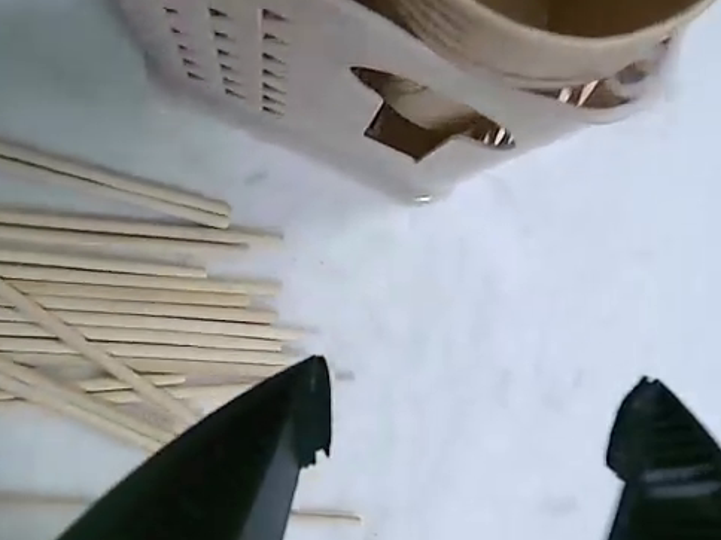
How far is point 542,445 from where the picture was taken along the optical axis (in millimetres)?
307

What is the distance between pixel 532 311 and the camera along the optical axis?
0.30 metres

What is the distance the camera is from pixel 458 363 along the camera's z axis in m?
0.30

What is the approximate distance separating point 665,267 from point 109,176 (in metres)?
0.25

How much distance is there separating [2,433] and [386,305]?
0.542 feet

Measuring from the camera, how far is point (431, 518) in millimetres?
298

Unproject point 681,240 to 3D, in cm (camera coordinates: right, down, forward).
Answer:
(15.0, -1.4, 31.4)

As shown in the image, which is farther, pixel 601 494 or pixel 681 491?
pixel 601 494

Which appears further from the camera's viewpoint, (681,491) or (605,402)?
(605,402)

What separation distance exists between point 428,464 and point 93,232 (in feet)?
0.57

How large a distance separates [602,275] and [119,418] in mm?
221

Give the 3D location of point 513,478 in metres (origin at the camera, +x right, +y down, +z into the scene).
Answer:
(0.069, 0.095, 0.305)

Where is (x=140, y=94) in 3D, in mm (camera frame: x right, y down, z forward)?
(-91, -73, 280)

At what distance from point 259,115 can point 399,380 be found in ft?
0.42

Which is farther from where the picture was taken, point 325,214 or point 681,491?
point 325,214

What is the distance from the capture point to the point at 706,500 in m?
0.10

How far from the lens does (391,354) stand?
29.7 cm

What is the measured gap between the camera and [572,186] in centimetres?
30.7

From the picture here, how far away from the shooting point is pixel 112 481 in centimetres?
27.9

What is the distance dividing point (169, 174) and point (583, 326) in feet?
0.64

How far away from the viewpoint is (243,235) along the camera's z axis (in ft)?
0.94
